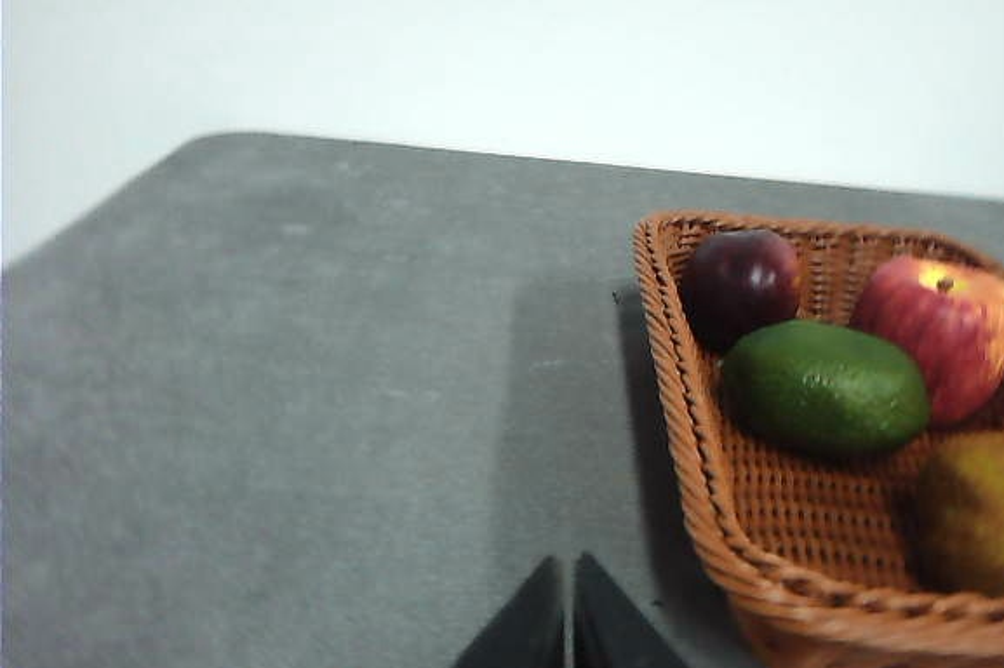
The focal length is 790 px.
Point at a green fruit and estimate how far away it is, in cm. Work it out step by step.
Position in the image: (825, 388)
Edges: (723, 369), (928, 410)
Apparent size = sqrt((928 - 723)^2 + (410 - 369)^2) = 209 px
Actual size: about 8.4 cm
Distance = focal length * actual size / apparent size = 790 * 8.4 / 209 = 31.8 cm
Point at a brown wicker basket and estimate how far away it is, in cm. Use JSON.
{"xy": [794, 534], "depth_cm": 30.0}
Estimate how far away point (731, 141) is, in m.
0.693
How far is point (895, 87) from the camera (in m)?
0.670
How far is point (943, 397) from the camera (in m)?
0.351
